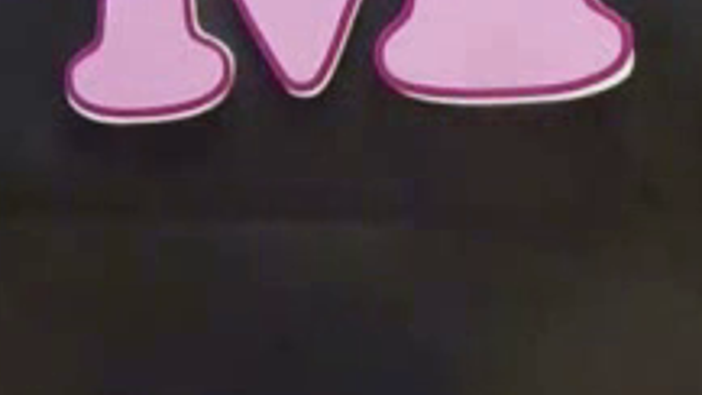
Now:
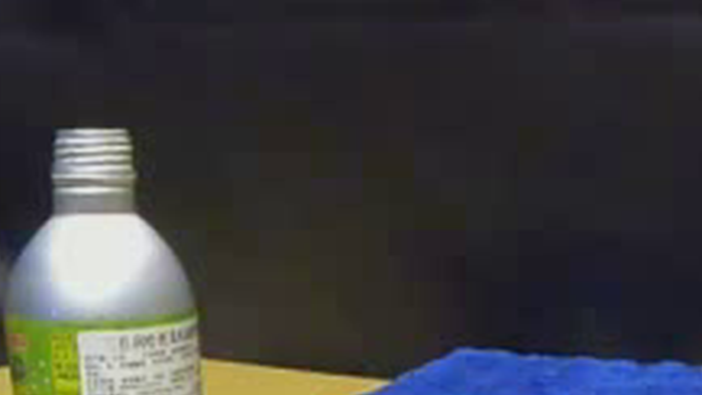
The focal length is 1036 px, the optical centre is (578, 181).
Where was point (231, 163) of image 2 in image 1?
out of view
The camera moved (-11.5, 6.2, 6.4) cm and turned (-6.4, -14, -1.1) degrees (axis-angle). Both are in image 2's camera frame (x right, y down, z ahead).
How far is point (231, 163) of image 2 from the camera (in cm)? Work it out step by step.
In image 1: out of view, so can't triangulate
Depth: about 71.9 cm
